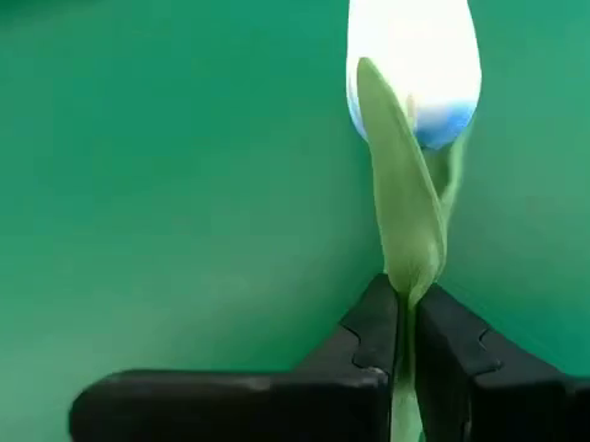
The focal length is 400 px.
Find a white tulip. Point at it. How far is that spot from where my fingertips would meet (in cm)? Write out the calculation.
Where the fingertips would meet: at (389, 293), depth ≈ 11.0 cm
White tulip: at (413, 33), depth ≈ 10.0 cm
Forward = object depth - fingertip depth = 10.0 - 11.0 = -1.0 cm
Right of the fingertips ≈ 0.5 cm
Down from the fingertips ≈ -6.7 cm
Total distance = sqrt(forward^2 + right^2 + down^2) = sqrt((-1.0)^2 + 0.5^2 + (-6.7)^2) = 6.8 cm
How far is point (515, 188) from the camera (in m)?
0.12
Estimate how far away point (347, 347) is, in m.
0.07
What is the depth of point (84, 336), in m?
0.11
